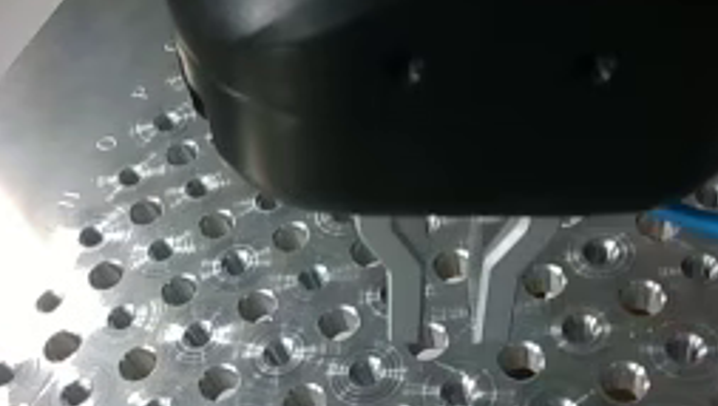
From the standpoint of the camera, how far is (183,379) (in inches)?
7.27

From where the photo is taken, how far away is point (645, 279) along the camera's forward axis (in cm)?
17.9

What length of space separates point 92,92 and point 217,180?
2.28 inches

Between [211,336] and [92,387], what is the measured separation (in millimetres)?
28

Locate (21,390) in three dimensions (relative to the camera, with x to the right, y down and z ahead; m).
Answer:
(-0.075, 0.041, 0.191)

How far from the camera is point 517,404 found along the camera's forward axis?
166 mm

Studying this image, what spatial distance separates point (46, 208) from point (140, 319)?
49mm

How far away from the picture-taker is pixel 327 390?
0.176 metres

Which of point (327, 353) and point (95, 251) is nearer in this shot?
point (327, 353)

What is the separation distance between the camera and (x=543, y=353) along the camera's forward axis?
0.564ft

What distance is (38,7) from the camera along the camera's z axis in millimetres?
298

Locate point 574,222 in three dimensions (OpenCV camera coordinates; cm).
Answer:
(4.8, 0.4, 19.1)

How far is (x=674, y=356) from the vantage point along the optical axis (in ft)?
0.546

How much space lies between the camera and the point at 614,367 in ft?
0.549

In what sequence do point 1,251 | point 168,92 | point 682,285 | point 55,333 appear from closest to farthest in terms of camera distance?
point 682,285 → point 55,333 → point 1,251 → point 168,92

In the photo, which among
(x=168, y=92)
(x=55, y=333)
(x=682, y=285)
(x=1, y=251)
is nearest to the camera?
(x=682, y=285)

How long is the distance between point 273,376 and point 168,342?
0.027 meters

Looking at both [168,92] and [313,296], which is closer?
[313,296]

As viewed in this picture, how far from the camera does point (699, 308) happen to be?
17.2 centimetres

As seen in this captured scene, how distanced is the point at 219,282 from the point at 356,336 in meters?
0.037

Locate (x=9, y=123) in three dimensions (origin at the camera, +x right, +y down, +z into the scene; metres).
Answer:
(-0.099, -0.022, 0.252)

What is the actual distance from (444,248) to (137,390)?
74mm

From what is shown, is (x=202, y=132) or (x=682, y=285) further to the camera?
(x=202, y=132)
